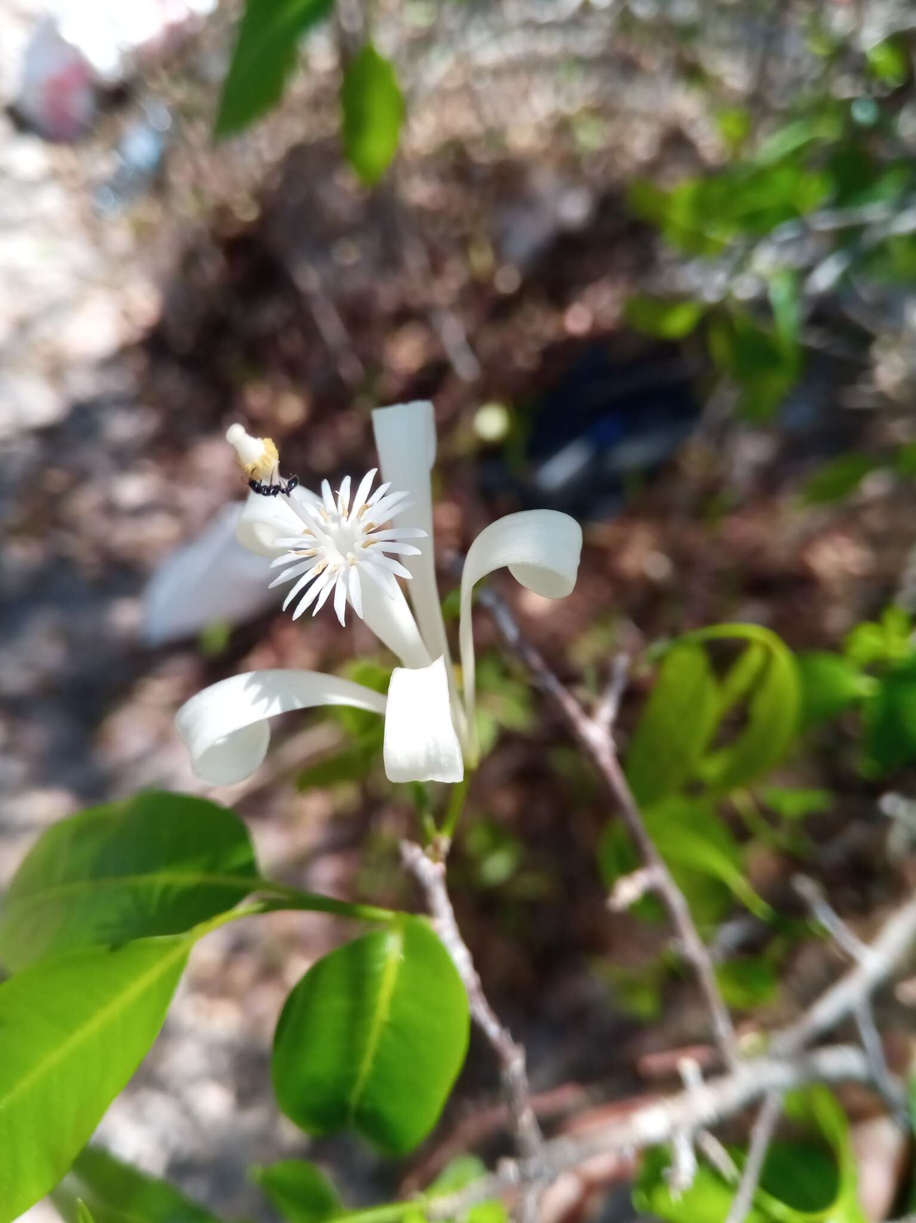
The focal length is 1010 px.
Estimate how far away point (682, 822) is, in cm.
16.3
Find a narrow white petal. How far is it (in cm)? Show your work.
Position in the image: (414, 478)
Opposite edges: (399, 405), (463, 733)
Size in pixels = √((463 - 399)² + (733 - 405)²) = 334 px
Real size ≈ 4.0 cm
Distance = focal length × real size / size in pixels = 1010 × 4.0 / 334 = 12.1 cm
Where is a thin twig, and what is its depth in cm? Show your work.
Position in the image: (629, 814)
Opposite edges: (489, 587), (735, 1064)
Size in pixels = √((735 - 489)² + (1064 - 587)²) = 537 px
Real size ≈ 7.7 cm
Distance = focal length × real size / size in pixels = 1010 × 7.7 / 537 = 14.5 cm
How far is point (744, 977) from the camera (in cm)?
18.9
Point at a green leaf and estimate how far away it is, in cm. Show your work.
Position in the image: (373, 1037)
Opposite edges: (329, 1133), (424, 922)
Size in pixels = √((424 - 329)² + (1133 - 922)²) = 231 px
Real size ≈ 2.7 cm
Distance = focal length × real size / size in pixels = 1010 × 2.7 / 231 = 11.8 cm
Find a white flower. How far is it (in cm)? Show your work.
Position in the image: (338, 570)
Opposite edges: (227, 783), (433, 420)
Size in pixels = √((433 - 227)² + (783 - 420)²) = 417 px
Real size ≈ 4.9 cm
Distance = focal length × real size / size in pixels = 1010 × 4.9 / 417 = 11.9 cm
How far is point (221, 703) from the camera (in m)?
0.11
